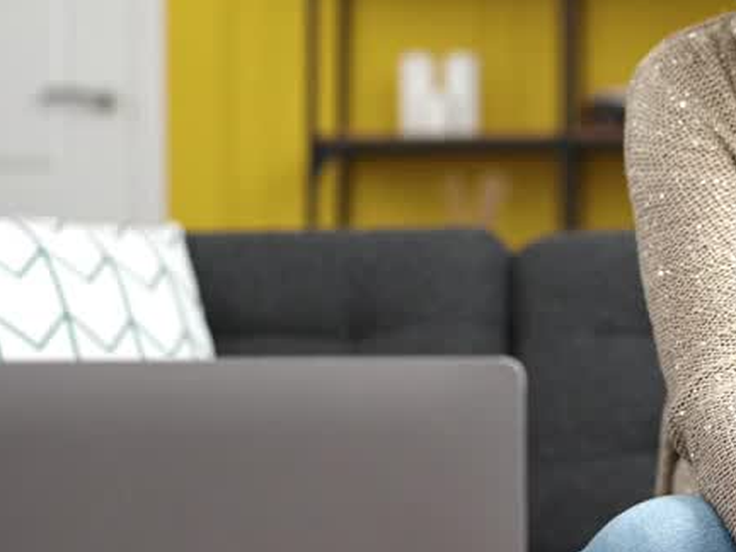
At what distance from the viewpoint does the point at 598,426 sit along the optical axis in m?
2.32

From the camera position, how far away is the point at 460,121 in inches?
187

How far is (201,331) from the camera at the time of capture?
2.40m

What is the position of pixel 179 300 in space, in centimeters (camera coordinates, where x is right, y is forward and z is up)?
(-22, 239, -3)

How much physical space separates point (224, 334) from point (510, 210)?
2.53 m

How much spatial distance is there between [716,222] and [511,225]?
11.5ft

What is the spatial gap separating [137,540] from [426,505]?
0.14 meters

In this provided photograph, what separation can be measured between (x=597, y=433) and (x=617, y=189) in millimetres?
2613

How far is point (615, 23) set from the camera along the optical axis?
487cm

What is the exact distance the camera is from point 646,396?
7.62 feet

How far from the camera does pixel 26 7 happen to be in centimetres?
507

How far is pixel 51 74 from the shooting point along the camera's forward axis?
5.07 metres

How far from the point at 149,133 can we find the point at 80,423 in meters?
4.13

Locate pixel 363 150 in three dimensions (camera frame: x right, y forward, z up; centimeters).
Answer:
(-1, 474, 29)

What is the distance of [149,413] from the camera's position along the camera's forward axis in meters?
0.94

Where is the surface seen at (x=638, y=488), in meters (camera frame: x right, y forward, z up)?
(0.31, 2.28, -0.24)

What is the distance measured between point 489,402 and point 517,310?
155 centimetres

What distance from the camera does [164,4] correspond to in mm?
5054
